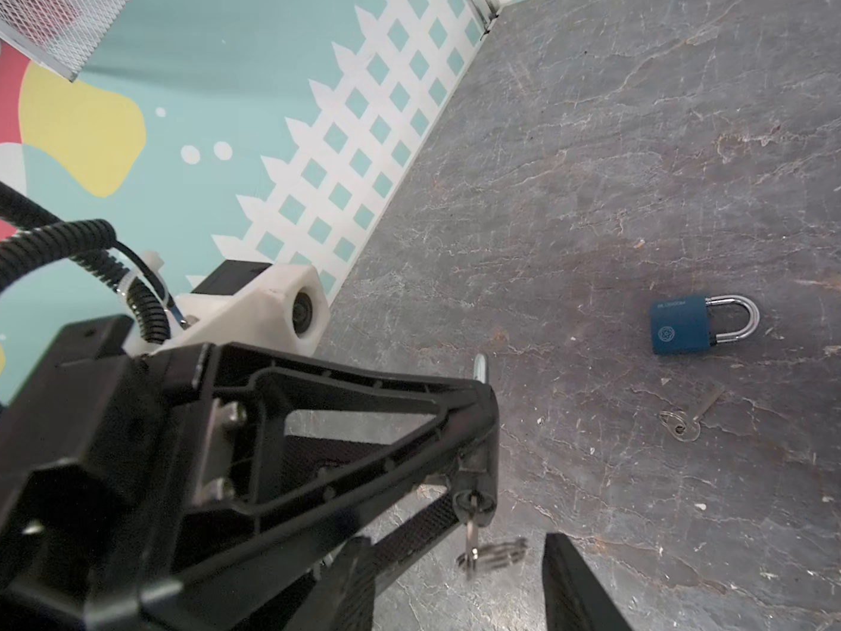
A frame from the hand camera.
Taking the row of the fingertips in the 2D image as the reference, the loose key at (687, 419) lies above it.
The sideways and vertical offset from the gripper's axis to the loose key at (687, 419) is 5.9 inches to the right and 2.9 inches down.
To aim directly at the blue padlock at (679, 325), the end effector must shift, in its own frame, down.
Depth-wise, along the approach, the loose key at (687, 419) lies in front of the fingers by 5.7 inches.
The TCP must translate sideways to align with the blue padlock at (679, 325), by 6.0 inches to the right.
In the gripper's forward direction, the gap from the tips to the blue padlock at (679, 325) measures 7.2 inches.
